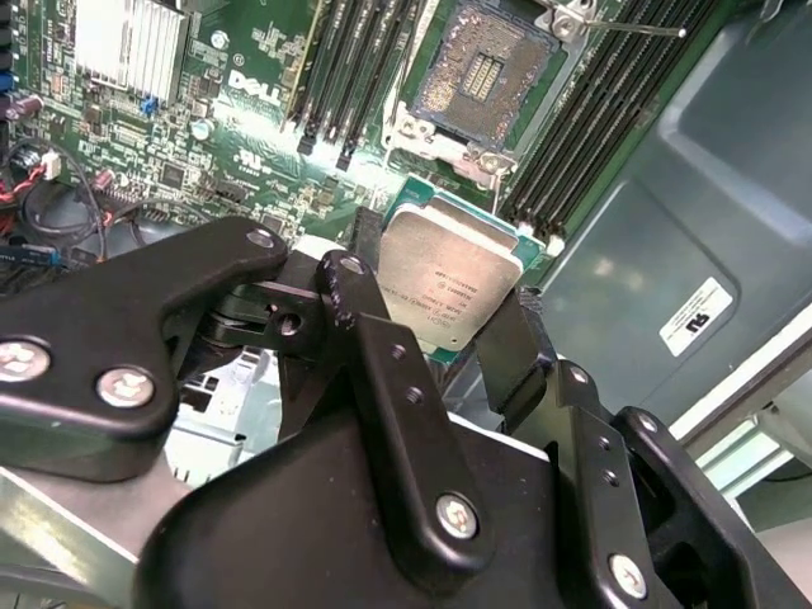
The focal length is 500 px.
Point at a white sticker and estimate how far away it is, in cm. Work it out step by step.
Position in the image: (708, 301)
Edges: (667, 345), (722, 287)
Size in the image = √((722 - 667)² + (345 - 287)²) = 80 px
True size ≈ 2.9 cm
Distance = focal length × true size / size in the image = 500 × 2.9 / 80 = 18.1 cm
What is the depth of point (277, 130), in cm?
26.0
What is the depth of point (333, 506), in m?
0.063
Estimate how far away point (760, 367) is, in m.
0.151
